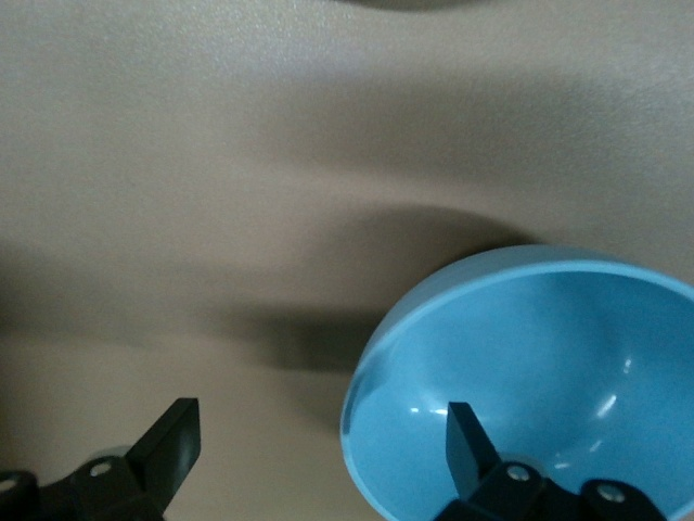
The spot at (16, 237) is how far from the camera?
0.184 m
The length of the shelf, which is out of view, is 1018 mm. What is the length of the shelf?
The shelf is 1018 mm long.
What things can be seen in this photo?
A blue bowl and two black gripper fingers are in view over a pale greyish-beige surface.
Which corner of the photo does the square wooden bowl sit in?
It's round and not wooden; bottom right
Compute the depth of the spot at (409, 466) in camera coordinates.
0.182 m
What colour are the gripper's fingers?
Black
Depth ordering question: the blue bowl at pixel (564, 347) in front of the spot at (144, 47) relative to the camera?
Nope
